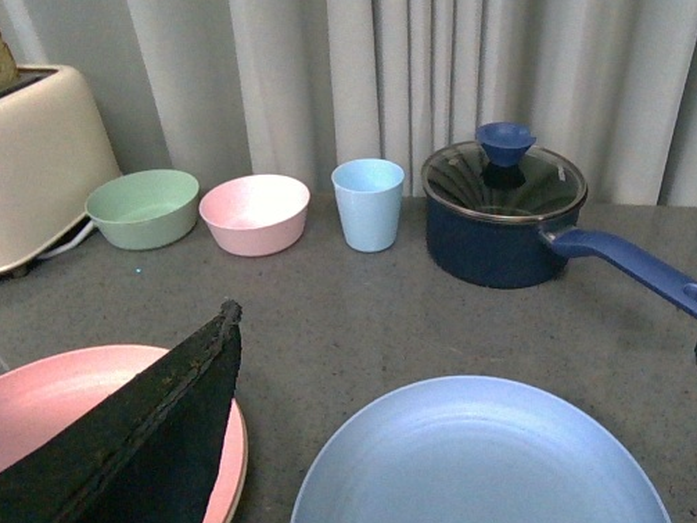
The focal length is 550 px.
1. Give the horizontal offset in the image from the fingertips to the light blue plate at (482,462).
Right by 1.4 in.
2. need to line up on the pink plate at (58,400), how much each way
Left by 11.0 in and down by 10.3 in.
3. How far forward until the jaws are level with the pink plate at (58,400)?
8.1 in.
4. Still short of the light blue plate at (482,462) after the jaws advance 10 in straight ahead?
No.
